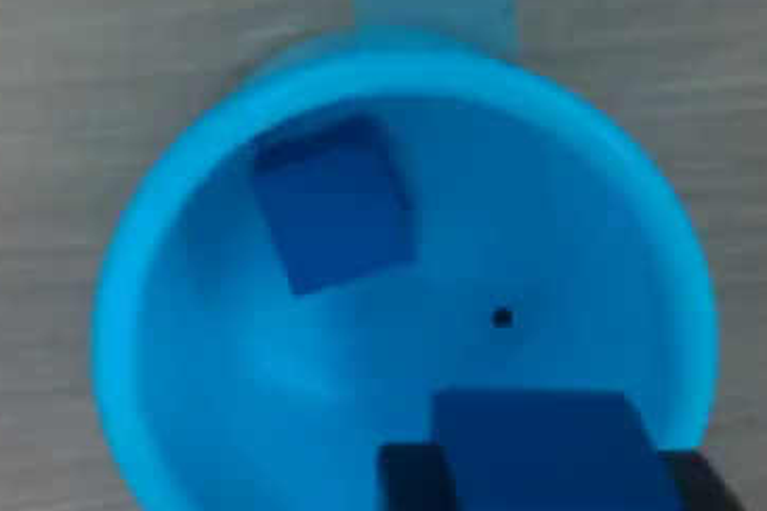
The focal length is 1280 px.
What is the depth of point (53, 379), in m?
0.288
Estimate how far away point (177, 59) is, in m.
0.271
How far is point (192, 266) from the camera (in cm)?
26.5
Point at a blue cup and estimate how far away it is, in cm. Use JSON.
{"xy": [253, 400], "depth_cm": 26.8}
